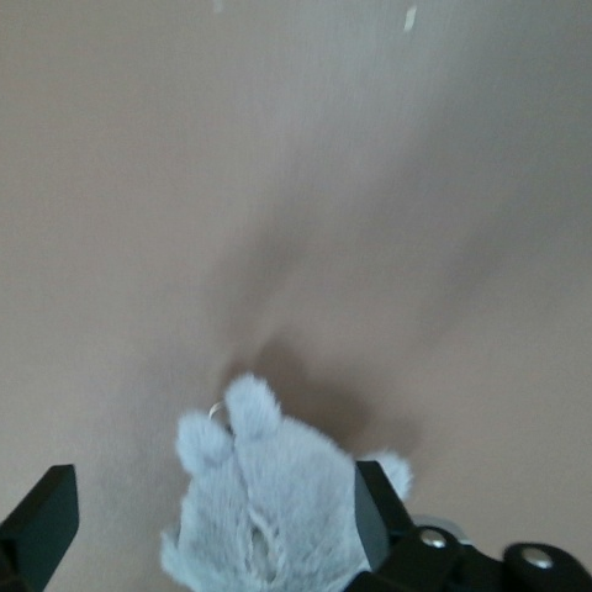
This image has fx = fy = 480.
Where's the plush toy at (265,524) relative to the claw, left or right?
right
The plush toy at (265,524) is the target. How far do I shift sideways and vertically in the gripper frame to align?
right: 18 mm, down: 29 mm
